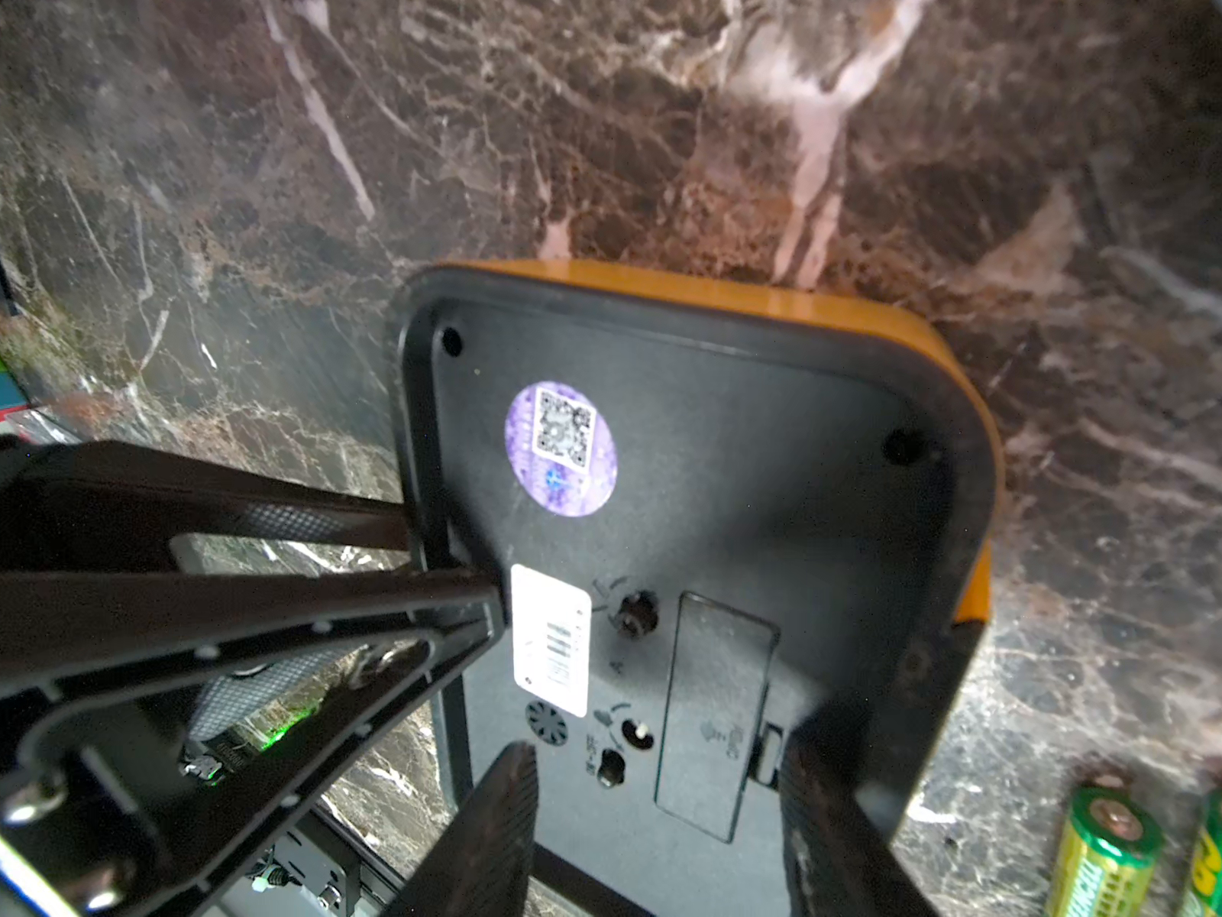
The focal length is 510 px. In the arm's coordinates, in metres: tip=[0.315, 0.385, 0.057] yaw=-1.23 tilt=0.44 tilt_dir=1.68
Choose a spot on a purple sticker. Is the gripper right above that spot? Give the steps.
Purple sticker: pixel (556, 431)
Spot straight below the gripper: (675, 728)
Offset right in the image ~ -0.023 m
Offset up in the image ~ 0.056 m
Image right, in the arm's axes = (cos(yaw), sin(yaw)) = (cos(-1.23), sin(-1.23)) = (0.334, -0.942)
Image up, in the arm's axes = (-sin(yaw), cos(yaw)) = (0.942, 0.334)
Move = offset right * image right + offset up * image up = -0.023 * (0.334, -0.942) + 0.056 * (0.942, 0.334) = (0.045, 0.040) m
Goal = tip + move = (0.315, 0.385) + (0.045, 0.040) = (0.360, 0.425) m
Length of the move = sqrt(0.045**2 + 0.040**2) = 0.060 m
Lined up (within 0.02 m)? 0.060 >= 0.02, so no
